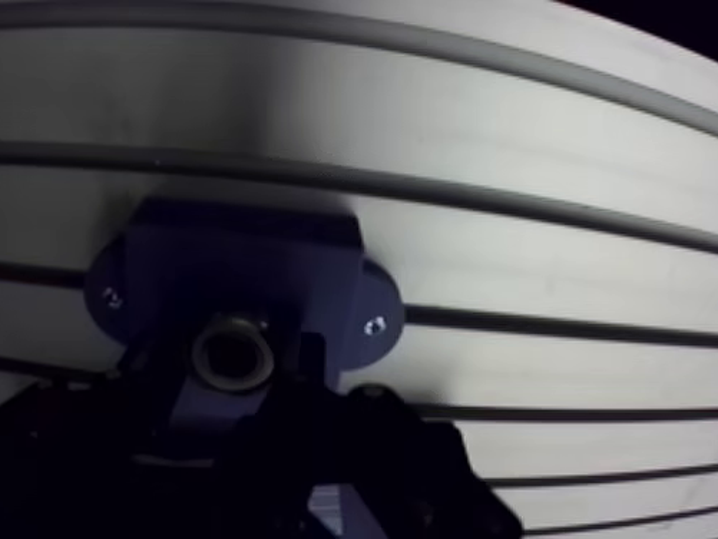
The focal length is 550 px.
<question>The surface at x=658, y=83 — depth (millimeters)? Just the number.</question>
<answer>173</answer>
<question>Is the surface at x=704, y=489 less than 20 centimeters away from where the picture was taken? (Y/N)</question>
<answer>N.</answer>
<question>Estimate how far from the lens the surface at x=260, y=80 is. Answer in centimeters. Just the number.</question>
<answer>16.4</answer>
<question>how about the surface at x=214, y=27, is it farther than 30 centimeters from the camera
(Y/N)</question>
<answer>N.</answer>
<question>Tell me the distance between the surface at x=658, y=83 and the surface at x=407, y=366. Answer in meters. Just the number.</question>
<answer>0.151</answer>
